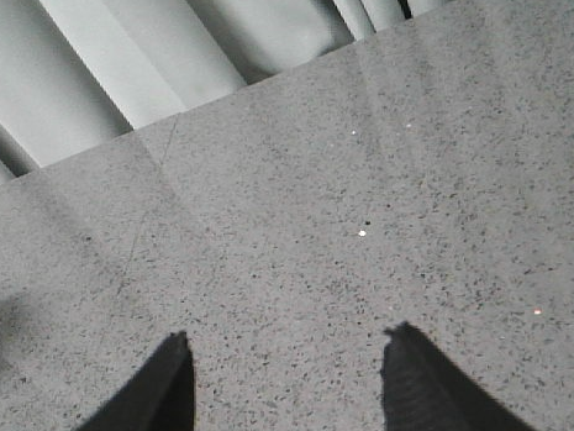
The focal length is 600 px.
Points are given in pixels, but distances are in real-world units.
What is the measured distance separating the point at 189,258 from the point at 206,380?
0.111 metres

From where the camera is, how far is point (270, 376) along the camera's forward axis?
11.90 inches

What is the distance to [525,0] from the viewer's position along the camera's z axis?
1.538ft

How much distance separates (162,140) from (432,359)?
19.84 inches

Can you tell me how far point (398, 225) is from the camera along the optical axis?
0.342 metres

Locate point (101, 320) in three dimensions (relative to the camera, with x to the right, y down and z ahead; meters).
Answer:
(-0.122, 0.069, 0.401)

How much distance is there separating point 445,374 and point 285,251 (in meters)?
0.280

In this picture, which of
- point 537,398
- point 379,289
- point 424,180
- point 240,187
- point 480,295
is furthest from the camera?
point 240,187

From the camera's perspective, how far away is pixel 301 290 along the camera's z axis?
33.8cm

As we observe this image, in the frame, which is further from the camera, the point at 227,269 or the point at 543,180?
the point at 227,269

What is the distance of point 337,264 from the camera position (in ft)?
1.114

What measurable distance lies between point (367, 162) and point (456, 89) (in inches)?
3.32

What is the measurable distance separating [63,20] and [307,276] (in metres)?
0.375

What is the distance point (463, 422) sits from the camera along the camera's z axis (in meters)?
0.078

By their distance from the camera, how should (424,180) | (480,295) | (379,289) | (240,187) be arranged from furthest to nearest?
(240,187) → (424,180) → (379,289) → (480,295)

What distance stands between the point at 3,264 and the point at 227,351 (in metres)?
0.292

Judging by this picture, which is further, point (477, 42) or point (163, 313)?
point (477, 42)

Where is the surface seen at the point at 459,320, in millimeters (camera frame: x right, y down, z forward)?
(79, 48, 277)

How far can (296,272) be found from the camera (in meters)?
0.351

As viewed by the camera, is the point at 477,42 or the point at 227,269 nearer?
the point at 227,269

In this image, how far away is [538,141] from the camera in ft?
1.122

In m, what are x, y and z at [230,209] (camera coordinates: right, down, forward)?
(-0.041, -0.004, 0.433)

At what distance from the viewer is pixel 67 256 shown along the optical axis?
48.7cm
